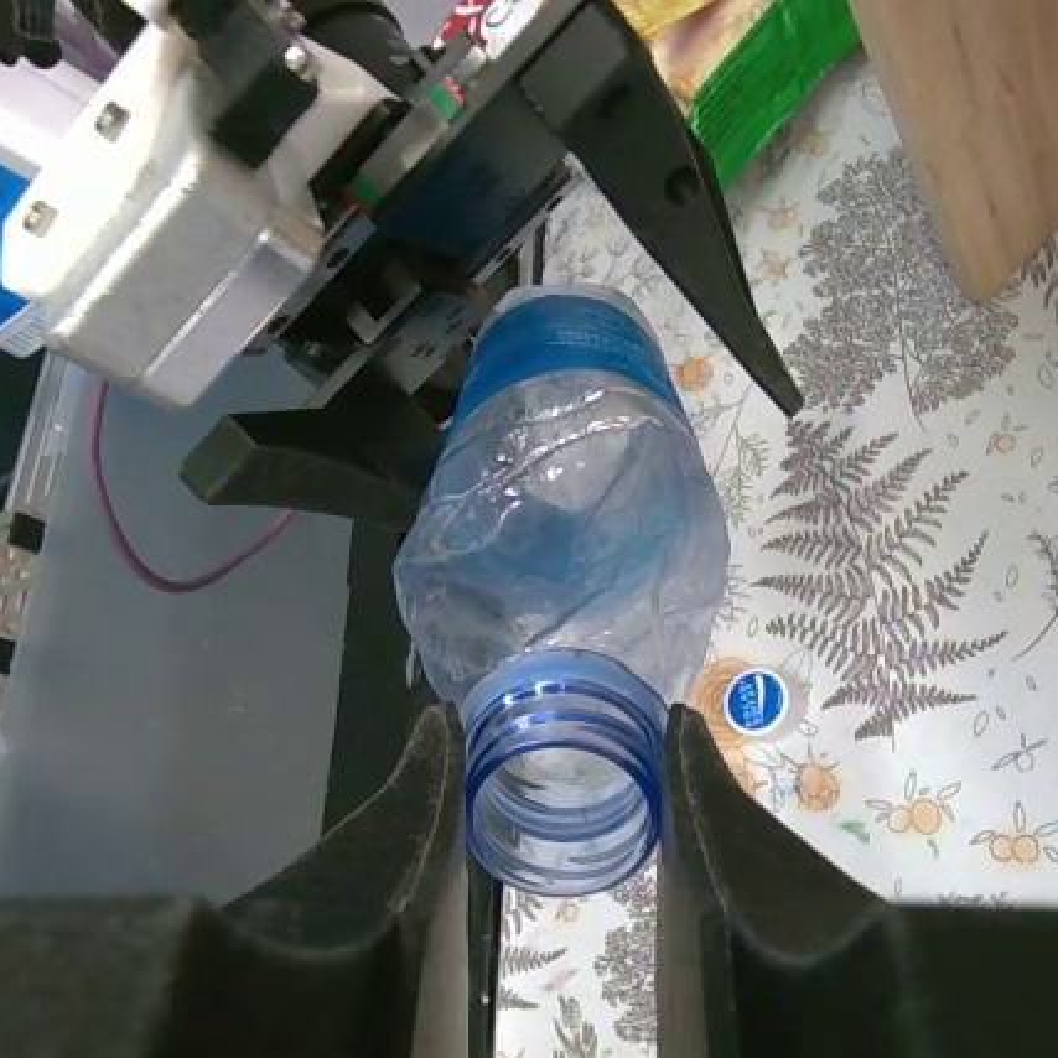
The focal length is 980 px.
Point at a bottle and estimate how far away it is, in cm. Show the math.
Location: (561, 571)
Edge pixels: (405, 547), (709, 628)
Size in the image = sqrt((709 - 405)**2 + (628 - 547)**2) = 315 px
Actual size ~ 6.4 cm
Distance = focal length * actual size / size in the image = 980 * 6.4 / 315 = 19.9 cm
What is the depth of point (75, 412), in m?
0.867
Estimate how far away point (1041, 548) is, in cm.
37.8
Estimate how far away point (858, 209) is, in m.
0.476
